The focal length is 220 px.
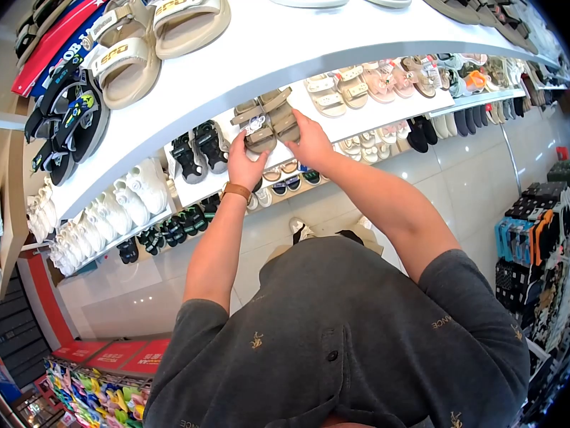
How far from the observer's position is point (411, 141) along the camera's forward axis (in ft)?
3.482

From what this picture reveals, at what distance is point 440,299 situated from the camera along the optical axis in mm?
180

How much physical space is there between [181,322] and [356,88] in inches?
25.58

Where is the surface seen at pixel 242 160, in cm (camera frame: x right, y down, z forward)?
(-9.6, -12.1, 47.7)

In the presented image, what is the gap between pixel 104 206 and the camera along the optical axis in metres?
0.538

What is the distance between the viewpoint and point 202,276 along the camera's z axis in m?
0.351

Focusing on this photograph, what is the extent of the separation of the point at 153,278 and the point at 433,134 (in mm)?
2345

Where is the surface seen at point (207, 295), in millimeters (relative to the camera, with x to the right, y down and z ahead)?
(-128, 135, 330)

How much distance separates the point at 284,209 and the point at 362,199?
1.195 meters

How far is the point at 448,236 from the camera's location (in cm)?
22.9

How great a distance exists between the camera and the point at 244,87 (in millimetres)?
166

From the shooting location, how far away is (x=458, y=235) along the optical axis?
144.8 centimetres

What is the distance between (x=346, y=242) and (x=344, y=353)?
0.870 ft

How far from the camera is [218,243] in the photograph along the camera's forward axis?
38.5 centimetres

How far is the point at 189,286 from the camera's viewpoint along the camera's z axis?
0.342 m

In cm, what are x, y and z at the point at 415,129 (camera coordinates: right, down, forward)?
(74.0, -47.6, 100.9)

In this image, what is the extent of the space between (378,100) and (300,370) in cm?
65.5

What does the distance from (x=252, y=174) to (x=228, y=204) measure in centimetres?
9.0
